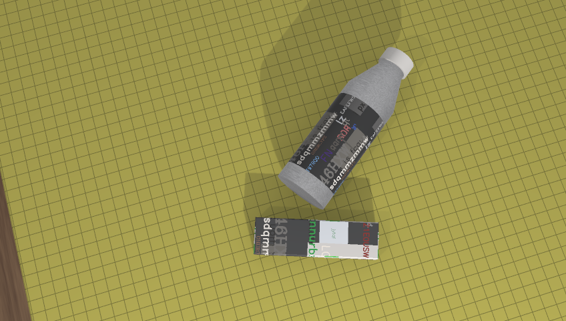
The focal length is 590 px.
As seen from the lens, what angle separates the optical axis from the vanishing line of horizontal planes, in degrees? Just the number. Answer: 78
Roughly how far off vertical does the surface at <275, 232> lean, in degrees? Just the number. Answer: 90
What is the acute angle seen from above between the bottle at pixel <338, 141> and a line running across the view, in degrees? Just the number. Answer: 54
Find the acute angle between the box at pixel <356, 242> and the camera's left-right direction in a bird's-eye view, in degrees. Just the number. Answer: 2
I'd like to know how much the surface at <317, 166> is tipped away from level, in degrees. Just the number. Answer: 1
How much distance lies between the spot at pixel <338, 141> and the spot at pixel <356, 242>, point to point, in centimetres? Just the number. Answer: 9
